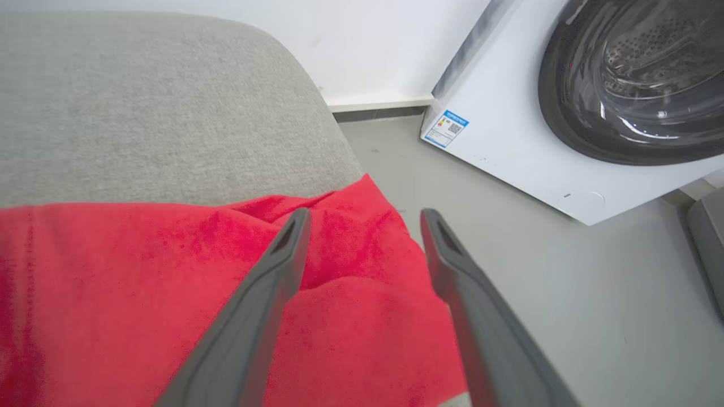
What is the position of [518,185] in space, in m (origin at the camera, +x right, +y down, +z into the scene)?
(0.515, -0.048, 0.898)

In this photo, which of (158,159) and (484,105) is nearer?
(158,159)

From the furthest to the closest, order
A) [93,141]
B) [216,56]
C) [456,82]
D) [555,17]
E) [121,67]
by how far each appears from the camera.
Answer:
[456,82]
[555,17]
[216,56]
[121,67]
[93,141]

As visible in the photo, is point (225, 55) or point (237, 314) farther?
point (225, 55)

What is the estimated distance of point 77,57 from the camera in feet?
0.61

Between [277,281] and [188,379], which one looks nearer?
[188,379]

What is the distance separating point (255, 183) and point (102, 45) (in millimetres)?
167

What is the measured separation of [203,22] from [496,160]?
0.82m

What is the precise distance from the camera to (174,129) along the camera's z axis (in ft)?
0.60

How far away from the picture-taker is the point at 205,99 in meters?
0.21

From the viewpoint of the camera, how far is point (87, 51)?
194 millimetres

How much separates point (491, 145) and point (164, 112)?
0.83m

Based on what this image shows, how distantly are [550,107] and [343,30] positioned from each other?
530 millimetres

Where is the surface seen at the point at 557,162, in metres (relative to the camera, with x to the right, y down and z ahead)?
(0.577, -0.111, 0.803)

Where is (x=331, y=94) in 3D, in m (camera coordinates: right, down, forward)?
(-0.067, -0.245, 0.643)

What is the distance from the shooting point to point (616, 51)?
55.0 centimetres

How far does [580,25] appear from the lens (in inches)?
21.11

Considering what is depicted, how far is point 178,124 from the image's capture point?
0.18 m

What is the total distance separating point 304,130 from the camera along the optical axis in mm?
234

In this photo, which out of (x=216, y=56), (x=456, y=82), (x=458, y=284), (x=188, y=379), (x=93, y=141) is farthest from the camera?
(x=456, y=82)

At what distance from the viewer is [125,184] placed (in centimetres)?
15.1

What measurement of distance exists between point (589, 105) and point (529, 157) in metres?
0.23
